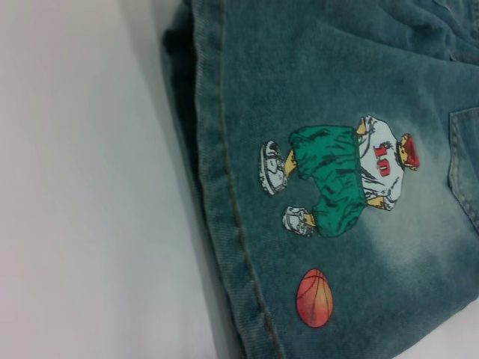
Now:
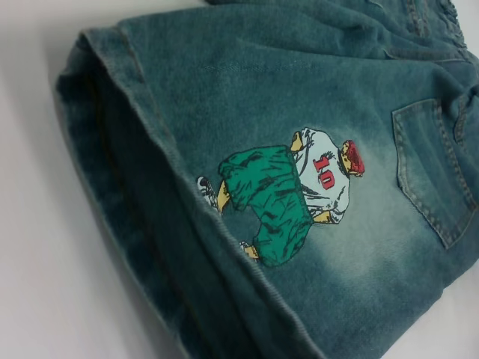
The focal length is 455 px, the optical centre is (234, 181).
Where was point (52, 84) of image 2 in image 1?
[158, 36]
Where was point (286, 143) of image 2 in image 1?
[353, 125]
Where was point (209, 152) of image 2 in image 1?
[283, 121]
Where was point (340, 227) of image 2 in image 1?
[391, 214]
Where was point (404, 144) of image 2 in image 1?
[458, 146]
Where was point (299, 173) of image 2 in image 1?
[361, 155]
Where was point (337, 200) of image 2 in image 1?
[390, 188]
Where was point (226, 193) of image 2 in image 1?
[293, 161]
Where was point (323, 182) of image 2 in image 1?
[380, 169]
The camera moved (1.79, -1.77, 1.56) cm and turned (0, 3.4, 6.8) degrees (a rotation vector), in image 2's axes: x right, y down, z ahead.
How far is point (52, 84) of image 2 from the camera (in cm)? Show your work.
Same point in image 1: (158, 36)
Lens distortion: small
Corrected for the turn = (158, 36) rotated by (0, -3.4, -6.8) degrees = (113, 46)
Shift in x = 113 − 52 = 61 px
Pixels from centre = 113 − 234 = -121 px
Depth = (focal length × move right − pixels from centre × move ahead) / shift = (455 × 1.79 − (-121) × 1.56) / 61 = (814.45 − (-188.76)) / 61 = 1003.21 / 61 = 16.4 cm
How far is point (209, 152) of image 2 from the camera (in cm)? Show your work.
Same point in image 1: (283, 121)
Lens distortion: small
Corrected for the turn = (283, 121) rotated by (0, -3.4, -6.8) degrees = (248, 117)
Shift in x = 248 − 209 = 39 px
Pixels from centre = 248 − 234 = 14 px
Depth = (focal length × move right − pixels from centre × move ahead) / shift = (455 × 1.79 − 14 × 1.56) / 39 = (814.45 − 21.84) / 39 = 792.61 / 39 = 20.3 cm
